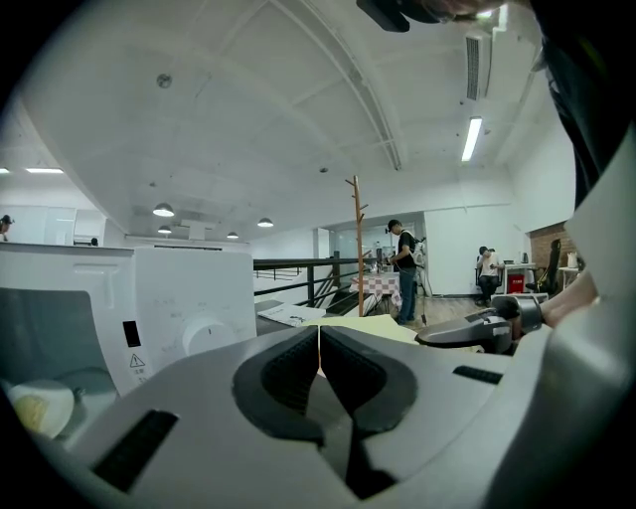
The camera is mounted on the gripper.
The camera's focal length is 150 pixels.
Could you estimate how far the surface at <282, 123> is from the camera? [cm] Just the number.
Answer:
229.4
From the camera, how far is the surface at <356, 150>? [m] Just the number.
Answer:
3.027
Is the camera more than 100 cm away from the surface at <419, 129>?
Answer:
yes
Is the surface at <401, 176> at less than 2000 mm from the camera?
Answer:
no
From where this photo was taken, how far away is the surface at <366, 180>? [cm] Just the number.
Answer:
399.5
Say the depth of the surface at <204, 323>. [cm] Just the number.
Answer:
9.1
